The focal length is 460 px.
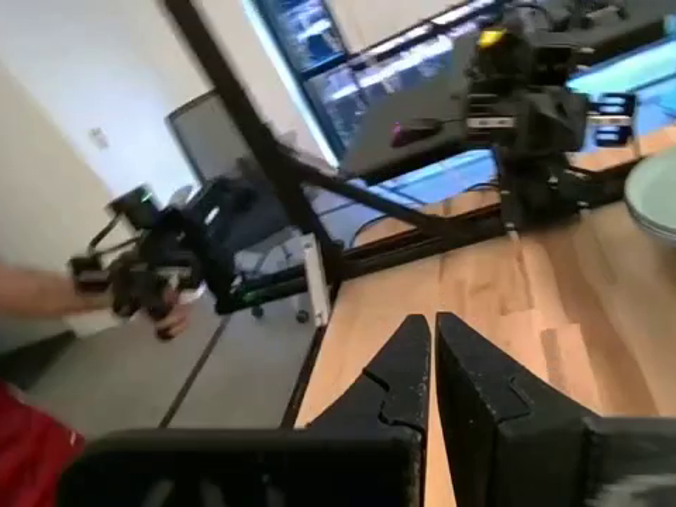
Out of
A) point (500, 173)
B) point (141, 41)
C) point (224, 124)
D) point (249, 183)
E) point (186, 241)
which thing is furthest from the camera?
point (141, 41)

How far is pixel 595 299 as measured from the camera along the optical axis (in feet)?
1.665

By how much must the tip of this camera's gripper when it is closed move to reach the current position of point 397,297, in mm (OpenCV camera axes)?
(72, 50, 594)

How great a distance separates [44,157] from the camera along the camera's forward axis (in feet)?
9.435

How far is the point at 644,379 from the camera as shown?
0.402m

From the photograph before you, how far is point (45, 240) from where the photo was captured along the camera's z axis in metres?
3.183

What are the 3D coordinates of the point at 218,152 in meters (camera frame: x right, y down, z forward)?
(-0.605, -0.519, 2.431)

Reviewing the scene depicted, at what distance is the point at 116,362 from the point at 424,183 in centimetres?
280.4

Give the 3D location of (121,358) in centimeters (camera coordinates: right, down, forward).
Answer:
(-138.9, 68.1, 310.6)

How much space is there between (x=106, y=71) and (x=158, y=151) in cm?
52.4

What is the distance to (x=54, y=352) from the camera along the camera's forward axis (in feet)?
12.491

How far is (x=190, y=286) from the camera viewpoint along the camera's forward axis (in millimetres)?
804

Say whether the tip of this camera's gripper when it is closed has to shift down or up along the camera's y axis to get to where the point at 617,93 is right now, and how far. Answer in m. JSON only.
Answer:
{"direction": "up", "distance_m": 0.188}

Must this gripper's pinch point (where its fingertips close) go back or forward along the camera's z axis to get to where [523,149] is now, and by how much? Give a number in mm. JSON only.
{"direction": "forward", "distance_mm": 359}

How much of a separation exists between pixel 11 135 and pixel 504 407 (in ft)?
11.261

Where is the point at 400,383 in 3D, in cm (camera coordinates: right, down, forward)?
(1.0, 2.0, 6.9)

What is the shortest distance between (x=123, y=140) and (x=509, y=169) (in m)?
2.845

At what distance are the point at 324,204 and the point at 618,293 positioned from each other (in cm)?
46.0

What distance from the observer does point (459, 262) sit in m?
0.698

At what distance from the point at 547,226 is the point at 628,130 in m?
0.225

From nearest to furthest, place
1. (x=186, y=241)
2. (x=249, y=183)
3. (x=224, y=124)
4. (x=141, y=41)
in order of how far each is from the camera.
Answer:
(x=186, y=241), (x=249, y=183), (x=224, y=124), (x=141, y=41)

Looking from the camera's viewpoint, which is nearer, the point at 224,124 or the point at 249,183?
the point at 249,183

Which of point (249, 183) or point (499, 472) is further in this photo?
point (249, 183)

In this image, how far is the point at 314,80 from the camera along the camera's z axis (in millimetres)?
3504

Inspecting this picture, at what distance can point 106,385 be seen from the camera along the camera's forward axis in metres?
2.907

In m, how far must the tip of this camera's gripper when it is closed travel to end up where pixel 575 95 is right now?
0.436

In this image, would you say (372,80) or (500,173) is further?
(372,80)
